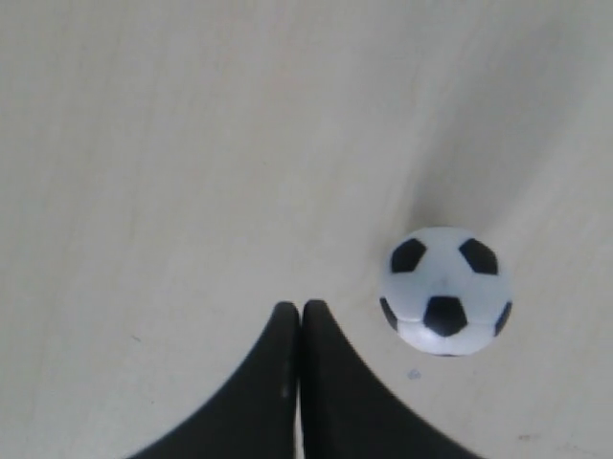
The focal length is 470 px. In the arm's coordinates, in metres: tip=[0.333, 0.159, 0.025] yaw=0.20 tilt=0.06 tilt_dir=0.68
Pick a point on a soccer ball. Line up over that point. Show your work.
Soccer ball: pixel (445, 292)
Where the gripper would land: (297, 282)
Gap right in the image ≈ 0.034 m
Gap up in the image ≈ 0.016 m, ignoring height (the point only appears below the landing spot because of the viewpoint)
Image right, in the arm's axes = (cos(yaw), sin(yaw)) = (cos(0.20), sin(0.20)) = (0.980, 0.199)
Image up, in the arm's axes = (-sin(yaw), cos(yaw)) = (-0.199, 0.980)
Move = gap right × image right + gap up × image up = 0.034 × (0.980, 0.199) + 0.016 × (-0.199, 0.980) = (0.030, 0.022) m
New position = tip + move = (0.333, 0.159) + (0.030, 0.022) = (0.363, 0.181) m
Length of the move = √(0.030² + 0.022²) = 0.037 m
Lined up to begin with (within 0.02 m)? 0.037 ≥ 0.02, so no
